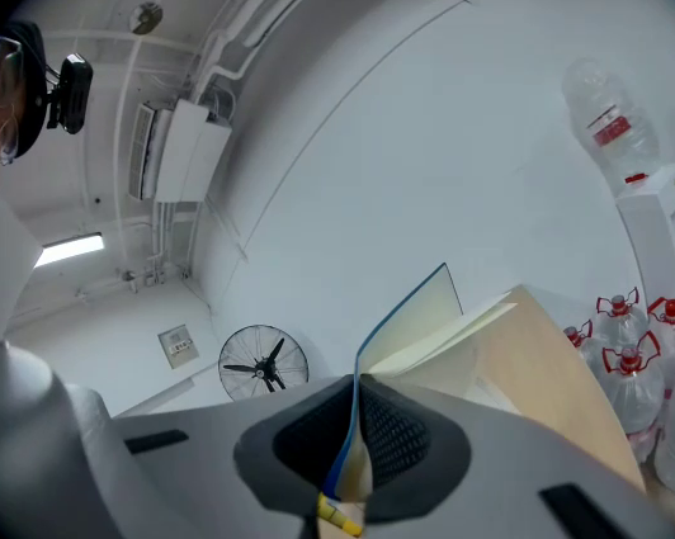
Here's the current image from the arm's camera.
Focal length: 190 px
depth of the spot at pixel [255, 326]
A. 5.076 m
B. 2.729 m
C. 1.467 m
C
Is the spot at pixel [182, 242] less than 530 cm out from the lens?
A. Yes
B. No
A
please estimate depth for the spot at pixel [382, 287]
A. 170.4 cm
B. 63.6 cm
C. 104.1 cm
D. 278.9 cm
C
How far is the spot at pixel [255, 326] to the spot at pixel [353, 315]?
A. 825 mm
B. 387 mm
A
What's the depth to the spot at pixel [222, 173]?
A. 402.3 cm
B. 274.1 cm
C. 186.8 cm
C
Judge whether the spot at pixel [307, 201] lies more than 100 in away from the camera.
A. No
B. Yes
A
